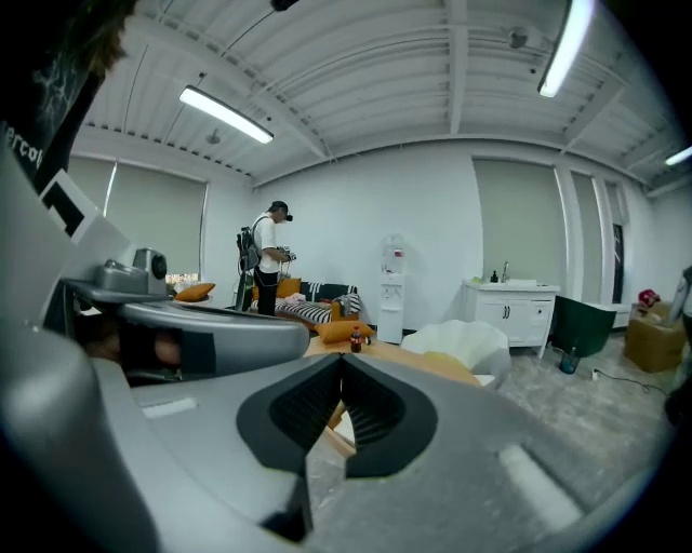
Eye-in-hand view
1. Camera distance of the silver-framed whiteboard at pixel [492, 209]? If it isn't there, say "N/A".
N/A
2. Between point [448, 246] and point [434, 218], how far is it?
Approx. 0.39 m
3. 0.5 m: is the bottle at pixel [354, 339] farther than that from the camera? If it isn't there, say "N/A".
Yes
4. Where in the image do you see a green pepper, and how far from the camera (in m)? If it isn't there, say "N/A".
N/A
